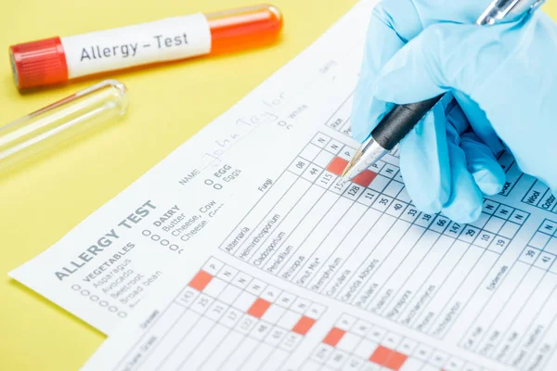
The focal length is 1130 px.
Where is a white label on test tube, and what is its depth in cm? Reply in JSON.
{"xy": [136, 44], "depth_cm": 40.9}
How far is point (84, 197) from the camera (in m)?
0.371
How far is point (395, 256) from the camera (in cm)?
34.4
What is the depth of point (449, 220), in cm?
35.6
